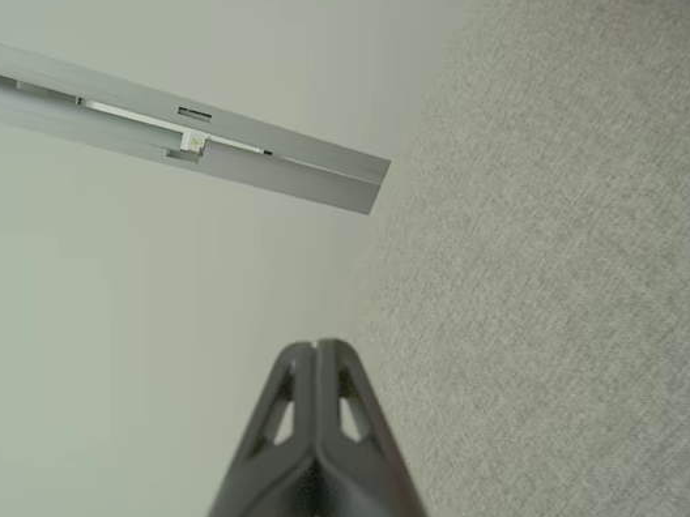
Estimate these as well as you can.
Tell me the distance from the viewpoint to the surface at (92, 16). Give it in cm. It's roughly 63.2 centimetres from the lens.
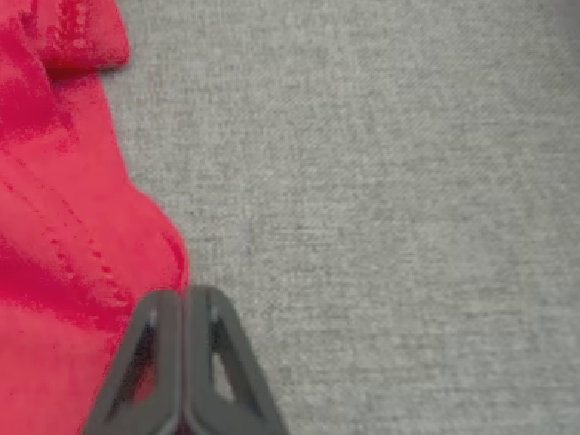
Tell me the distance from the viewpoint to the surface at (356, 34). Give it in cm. It's roughly 16.3 centimetres from the lens.
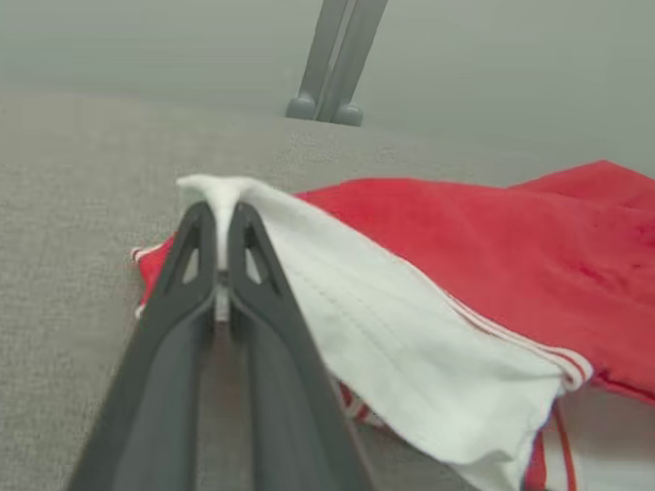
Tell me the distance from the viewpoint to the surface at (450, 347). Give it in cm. It's roughly 15.2 centimetres from the lens.
